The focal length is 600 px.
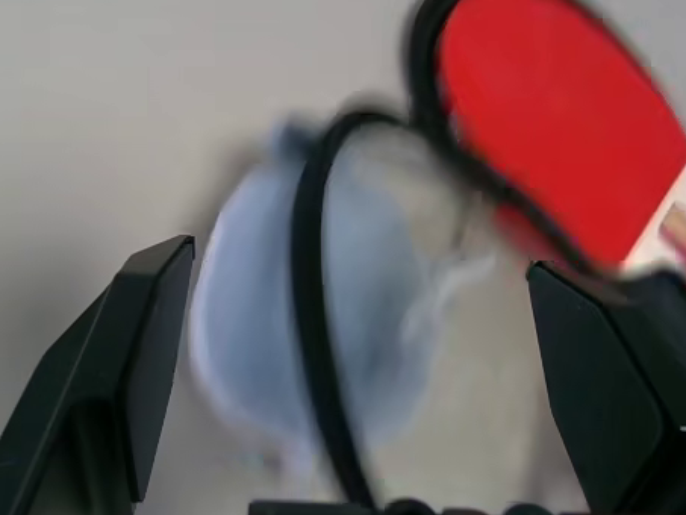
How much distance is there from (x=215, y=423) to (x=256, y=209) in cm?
7.5

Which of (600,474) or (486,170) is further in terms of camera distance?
(486,170)

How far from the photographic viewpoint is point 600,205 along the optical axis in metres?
0.29

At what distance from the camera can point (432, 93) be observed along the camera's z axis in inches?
10.61

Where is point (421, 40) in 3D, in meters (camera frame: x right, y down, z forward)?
(0.036, -0.101, 0.277)

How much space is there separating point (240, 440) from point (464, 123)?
6.53 inches

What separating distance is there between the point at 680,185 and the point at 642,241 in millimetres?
51

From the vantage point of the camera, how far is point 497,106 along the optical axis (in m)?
0.28

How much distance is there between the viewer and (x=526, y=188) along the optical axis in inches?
10.72

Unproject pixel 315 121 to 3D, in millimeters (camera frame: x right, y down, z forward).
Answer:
(-11, -54, 239)

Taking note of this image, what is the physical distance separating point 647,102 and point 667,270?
0.10 meters

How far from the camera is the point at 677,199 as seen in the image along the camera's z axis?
0.31 metres

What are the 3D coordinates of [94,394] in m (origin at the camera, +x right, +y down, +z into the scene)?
(-0.032, 0.018, 0.077)

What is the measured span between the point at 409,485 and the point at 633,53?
0.27m

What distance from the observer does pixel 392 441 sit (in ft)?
0.73

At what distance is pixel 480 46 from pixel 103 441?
26.7cm

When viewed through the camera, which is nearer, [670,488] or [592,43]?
[670,488]

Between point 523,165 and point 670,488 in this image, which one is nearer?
point 670,488

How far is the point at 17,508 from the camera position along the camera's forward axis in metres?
0.06

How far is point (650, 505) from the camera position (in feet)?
0.29

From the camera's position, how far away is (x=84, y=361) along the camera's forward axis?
8.1cm
